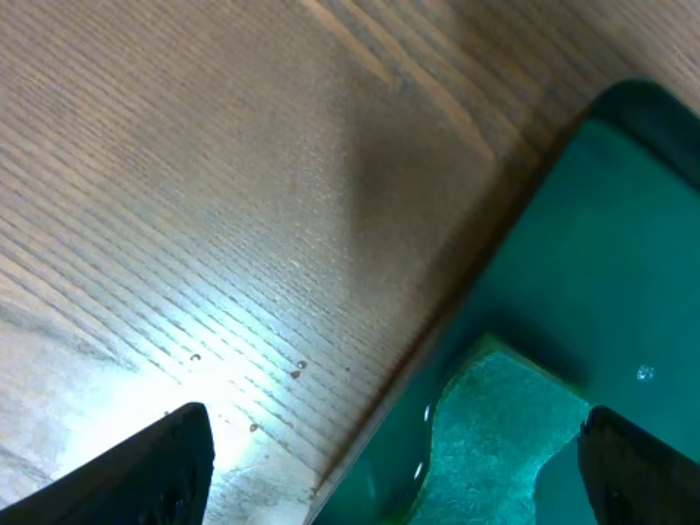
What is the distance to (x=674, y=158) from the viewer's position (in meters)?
0.23

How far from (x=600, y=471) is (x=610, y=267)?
180 mm

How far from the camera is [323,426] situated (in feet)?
0.78

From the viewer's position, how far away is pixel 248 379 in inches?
9.28

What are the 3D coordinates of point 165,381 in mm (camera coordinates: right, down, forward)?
(-87, 57, 235)

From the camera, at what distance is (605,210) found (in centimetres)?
23.3

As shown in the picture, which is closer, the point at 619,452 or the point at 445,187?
the point at 619,452

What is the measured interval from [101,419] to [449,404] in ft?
0.54

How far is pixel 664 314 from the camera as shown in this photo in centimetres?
23.8

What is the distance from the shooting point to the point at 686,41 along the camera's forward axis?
0.23 metres

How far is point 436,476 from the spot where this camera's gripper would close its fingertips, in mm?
142

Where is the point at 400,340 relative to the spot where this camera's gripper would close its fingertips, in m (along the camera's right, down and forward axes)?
(0.017, 0.005, 0.142)

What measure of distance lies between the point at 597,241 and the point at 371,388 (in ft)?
0.46

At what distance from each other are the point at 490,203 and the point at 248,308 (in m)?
0.13

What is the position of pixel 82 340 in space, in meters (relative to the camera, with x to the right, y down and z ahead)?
(-0.124, 0.036, 0.232)

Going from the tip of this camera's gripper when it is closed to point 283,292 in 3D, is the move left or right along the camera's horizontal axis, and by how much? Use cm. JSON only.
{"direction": "left", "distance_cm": 4.0}

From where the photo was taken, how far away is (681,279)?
237mm

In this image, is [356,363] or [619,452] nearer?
[619,452]

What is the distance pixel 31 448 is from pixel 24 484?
1.8cm

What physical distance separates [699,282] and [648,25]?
0.455ft

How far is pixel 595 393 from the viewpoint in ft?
0.79

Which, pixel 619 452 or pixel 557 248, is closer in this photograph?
pixel 619 452

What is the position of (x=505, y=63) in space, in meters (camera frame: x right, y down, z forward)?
(0.078, -0.100, 0.230)

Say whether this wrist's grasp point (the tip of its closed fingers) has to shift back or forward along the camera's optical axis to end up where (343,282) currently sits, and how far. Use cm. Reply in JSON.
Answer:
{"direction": "forward", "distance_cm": 13.9}

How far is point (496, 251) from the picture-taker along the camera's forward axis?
0.754 feet
